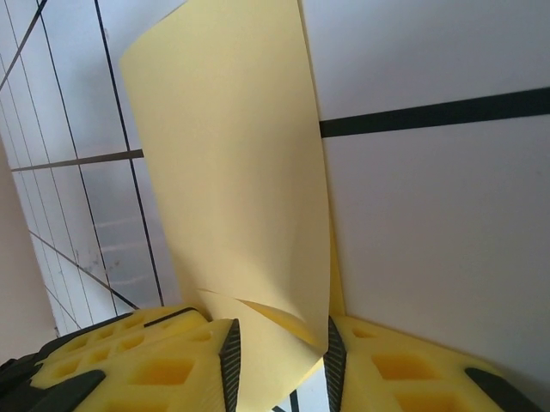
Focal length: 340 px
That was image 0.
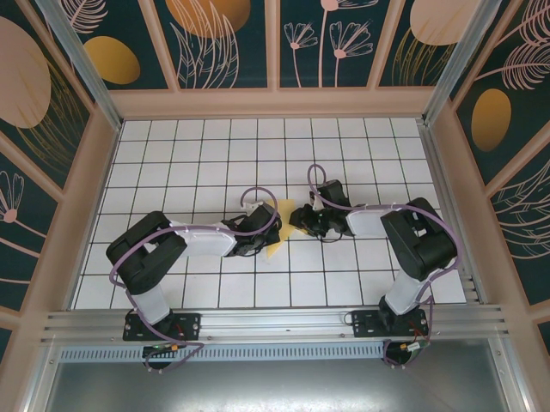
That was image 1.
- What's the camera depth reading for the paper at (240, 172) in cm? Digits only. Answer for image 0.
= 10.8
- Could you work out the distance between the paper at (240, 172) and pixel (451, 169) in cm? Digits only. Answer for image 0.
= 6.3
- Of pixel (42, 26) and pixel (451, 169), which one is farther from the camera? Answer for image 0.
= pixel (42, 26)
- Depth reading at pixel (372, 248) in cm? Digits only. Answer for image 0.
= 8.0
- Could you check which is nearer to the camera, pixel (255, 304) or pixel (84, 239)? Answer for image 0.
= pixel (255, 304)
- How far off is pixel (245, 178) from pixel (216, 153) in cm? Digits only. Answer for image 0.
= 1.6
